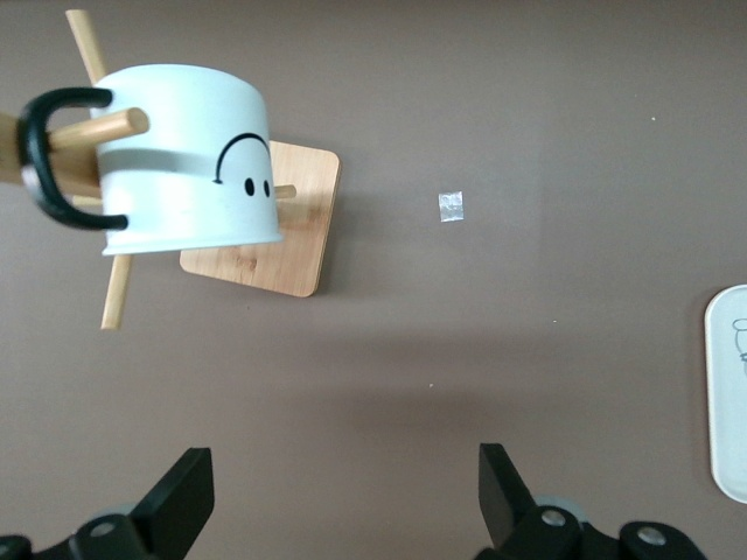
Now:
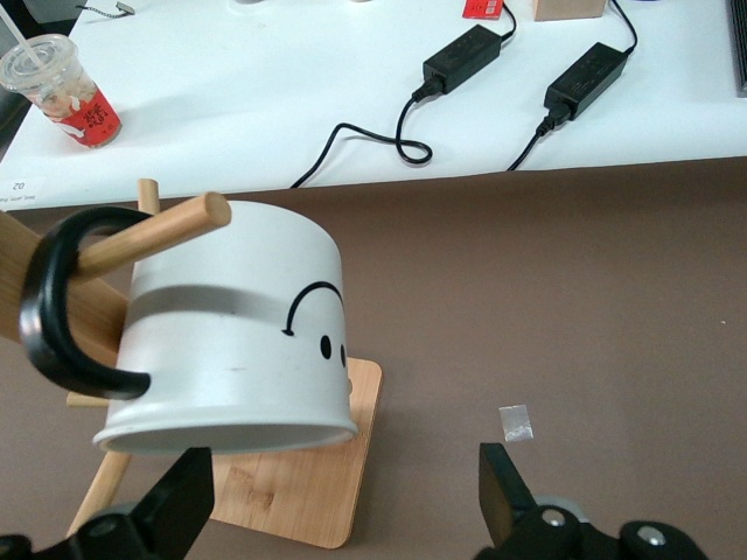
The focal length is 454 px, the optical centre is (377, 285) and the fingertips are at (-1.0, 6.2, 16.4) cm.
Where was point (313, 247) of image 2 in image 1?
[232, 103]
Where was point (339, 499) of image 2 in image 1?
[306, 264]
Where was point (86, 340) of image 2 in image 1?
[75, 184]
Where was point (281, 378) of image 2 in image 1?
[217, 215]
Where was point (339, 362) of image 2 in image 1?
[262, 195]
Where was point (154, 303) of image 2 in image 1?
[116, 161]
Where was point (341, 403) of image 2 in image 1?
[269, 225]
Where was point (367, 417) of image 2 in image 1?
[326, 200]
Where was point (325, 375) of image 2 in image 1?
[251, 208]
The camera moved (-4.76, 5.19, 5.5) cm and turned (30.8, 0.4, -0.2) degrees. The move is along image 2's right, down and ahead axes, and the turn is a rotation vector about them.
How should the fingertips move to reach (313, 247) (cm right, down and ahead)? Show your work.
Same point in image 1: (232, 103)
Lens distortion: small
Corrected for the turn = (232, 103) rotated by (-30.8, -0.4, 0.2) degrees = (238, 356)
Shift in y = 356 - 247 = 109 px
Pixels from centre = 356 - 285 = 71 px
Depth = (focal length * move down - pixels from centre * move ahead) / shift = (454 * 5.19 - 71 * 5.5) / 109 = (2356.26 - 390.5) / 109 = 1965.76 / 109 = 18.0 cm
Right of the camera = (x - centre x) * depth / focal length = (313 - 377) * 18.0 / 454 = -2.5 cm
Down from the camera = (y - centre y) * depth / focal length = (247 - 285) * 18.0 / 454 = -1.5 cm
Offset = (right, down, depth) - fingertips = (-2.5, -1.5, 18.0) - (-1.0, 6.2, 16.4) = (-1.5, -7.7, 1.6) cm
Would closing now pinch that exact spot? no
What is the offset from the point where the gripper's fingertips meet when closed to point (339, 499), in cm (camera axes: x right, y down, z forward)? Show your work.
Same point in image 1: (306, 264)
Lens distortion: small
Corrected for the turn = (306, 264) rotated by (-30.8, -0.4, 0.2) degrees = (293, 528)
Shift in x = 293 - 339 = -46 px
Pixels from centre = 293 - 377 = -84 px
Depth = (focal length * move right - pixels from centre * move ahead) / shift = (454 * (-4.76) - (-84) * 5.5) / (-46) = (-2161.04 - (-462)) / (-46) = -1699.04 / (-46) = 36.9 cm
Right of the camera ≈ -3.1 cm
Down from the camera ≈ 17.7 cm
Offset = (right, down, depth) - fingertips = (-3.1, 17.7, 36.9) - (-1.0, 6.2, 16.4) = (-2.1, 11.5, 20.5) cm
Would closing now pinch that exact spot? no
